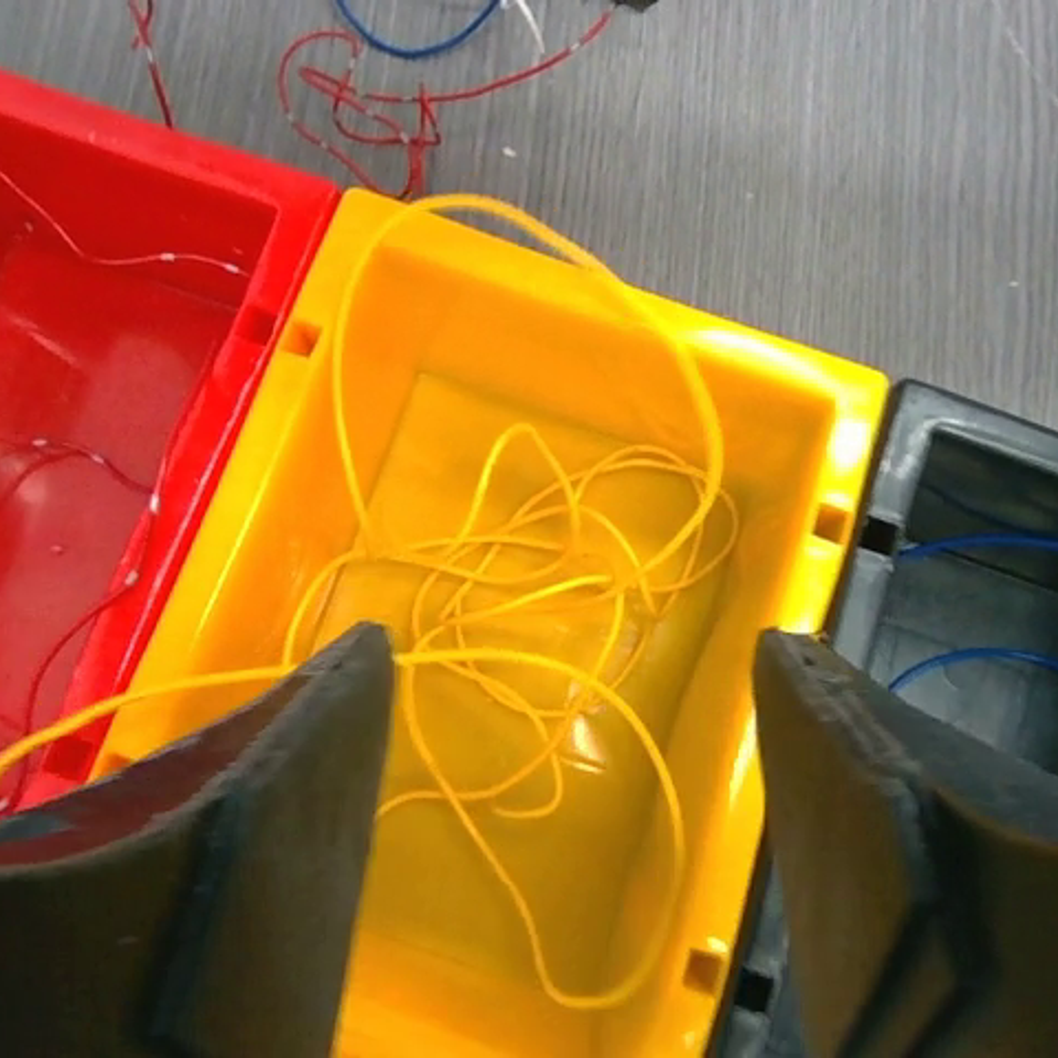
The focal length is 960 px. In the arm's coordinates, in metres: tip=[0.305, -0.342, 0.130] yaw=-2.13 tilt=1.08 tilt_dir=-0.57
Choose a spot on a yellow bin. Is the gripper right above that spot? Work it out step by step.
Yellow bin: at (492, 340)
Spot straight below the gripper: (581, 683)
Offset right in the picture ≈ -0.021 m
Offset up in the picture ≈ 0.077 m
Picture right, in the arm's axes = (cos(yaw), sin(yaw)) = (cos(-2.13), sin(-2.13)) = (-0.531, -0.848)
Picture up, in the arm's axes = (-sin(yaw), cos(yaw)) = (0.848, -0.531)
Move = offset right × picture right + offset up × picture up = -0.021 × (-0.531, -0.848) + 0.077 × (0.848, -0.531) = (0.076, -0.023) m
Target = tip + move = (0.305, -0.342) + (0.076, -0.023) = (0.381, -0.365) m
Distance to move = √(0.076² + (-0.023)²) = 0.079 m
Lined up (within 0.02 m)? 0.079 ≥ 0.02, so no
